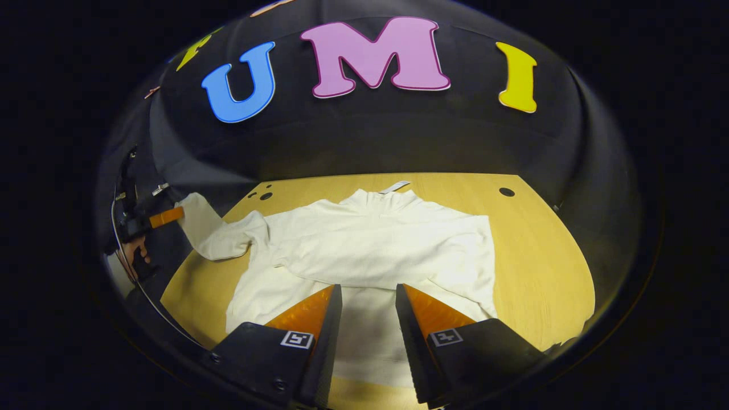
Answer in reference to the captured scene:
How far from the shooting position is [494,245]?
0.13 metres

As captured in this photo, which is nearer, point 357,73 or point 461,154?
point 357,73

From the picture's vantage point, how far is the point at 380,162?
0.25 meters

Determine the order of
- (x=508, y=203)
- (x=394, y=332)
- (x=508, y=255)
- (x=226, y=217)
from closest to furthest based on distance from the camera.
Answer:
(x=394, y=332) < (x=508, y=255) < (x=508, y=203) < (x=226, y=217)

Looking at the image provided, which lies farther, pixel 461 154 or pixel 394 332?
pixel 461 154

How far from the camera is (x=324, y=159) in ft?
0.85

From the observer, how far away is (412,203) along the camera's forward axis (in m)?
0.19

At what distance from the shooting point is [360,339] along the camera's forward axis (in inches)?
3.26

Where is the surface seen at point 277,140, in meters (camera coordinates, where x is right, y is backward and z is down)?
(-0.129, -0.228, -0.115)

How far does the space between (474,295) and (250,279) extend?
0.583 ft

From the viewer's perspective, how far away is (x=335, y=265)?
13.8 centimetres

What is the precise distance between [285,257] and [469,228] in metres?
0.17

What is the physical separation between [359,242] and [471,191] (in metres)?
0.16

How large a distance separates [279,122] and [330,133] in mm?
75

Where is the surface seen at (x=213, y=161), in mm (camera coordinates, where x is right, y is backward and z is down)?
(-303, -257, -109)

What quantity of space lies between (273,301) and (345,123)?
8.83 inches

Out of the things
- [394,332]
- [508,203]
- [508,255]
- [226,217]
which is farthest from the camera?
[226,217]

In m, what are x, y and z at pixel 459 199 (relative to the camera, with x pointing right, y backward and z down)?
(0.110, -0.193, -0.013)

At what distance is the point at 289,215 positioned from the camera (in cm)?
21.4

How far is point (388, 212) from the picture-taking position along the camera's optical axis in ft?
0.62

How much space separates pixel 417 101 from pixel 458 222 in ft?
0.51

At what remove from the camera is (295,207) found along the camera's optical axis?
23.0 cm

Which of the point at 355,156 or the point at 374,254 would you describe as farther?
the point at 355,156
